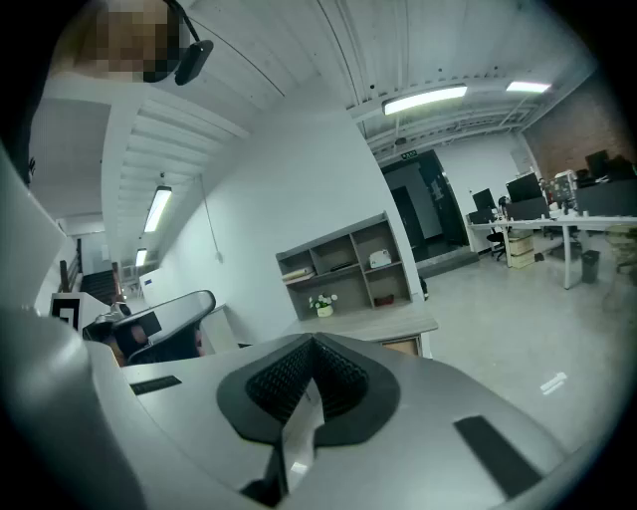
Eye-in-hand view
3D dist the surface at 336,299 to the shelf located at 343,265:
0.3m
the surface at 196,276 vs the shelf located at 343,265 farther:
the surface at 196,276
distance between the surface at 213,200 and the surface at 438,227:
4.3m
further back: the surface at 431,149 or the surface at 336,299:
the surface at 431,149
point-to-point distance the surface at 414,245–the surface at 196,276:
4.4m
the surface at 414,245 camera depth:
3.2m
the surface at 213,200 distance from viewpoint:
1.5m
range the surface at 431,149 to the surface at 260,349:
3.9m
